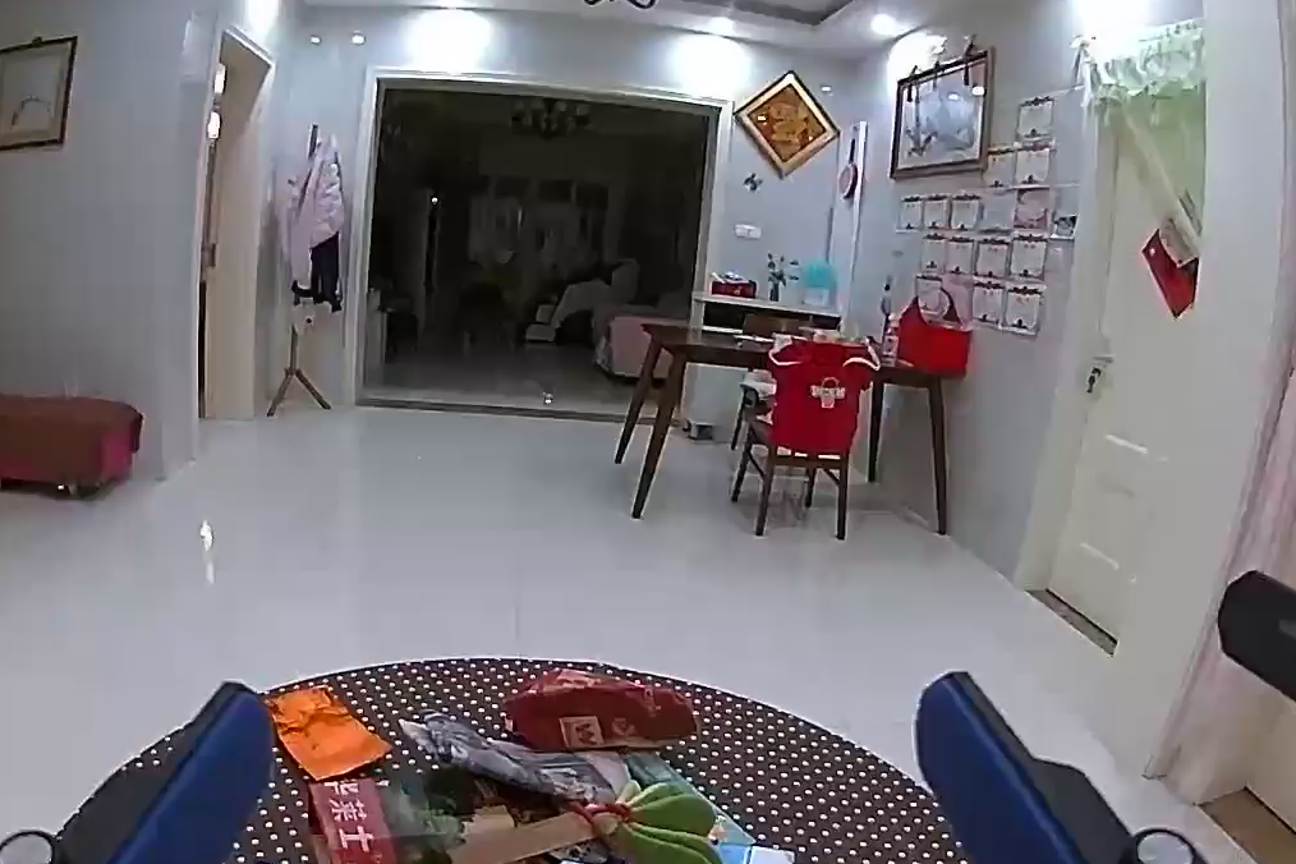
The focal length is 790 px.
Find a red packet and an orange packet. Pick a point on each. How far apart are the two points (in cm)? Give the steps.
Red packet: pixel (601, 711), depth ~ 49.4 cm
Orange packet: pixel (326, 730), depth ~ 49.3 cm
Gap across the image ~ 18.7 cm
Depth gap = 49.4 - 49.3 = 0.1 cm
Straight-line distance = sqrt(gap across the image**2 + depth gap**2) = sqrt(18.7**2 + 0.1**2) = 18.7 cm
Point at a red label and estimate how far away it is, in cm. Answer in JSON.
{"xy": [366, 863], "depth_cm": 33.8}
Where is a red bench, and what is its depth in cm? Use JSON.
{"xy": [23, 442], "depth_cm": 268.6}
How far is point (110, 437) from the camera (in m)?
2.795
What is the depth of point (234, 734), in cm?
9.9
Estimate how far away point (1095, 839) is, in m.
0.073
